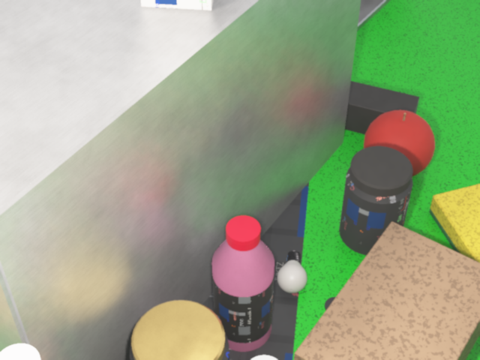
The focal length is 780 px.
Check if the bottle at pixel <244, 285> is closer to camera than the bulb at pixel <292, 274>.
Yes.
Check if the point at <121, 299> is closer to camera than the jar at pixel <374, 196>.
Yes.
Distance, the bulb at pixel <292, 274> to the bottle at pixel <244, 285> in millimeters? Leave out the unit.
116
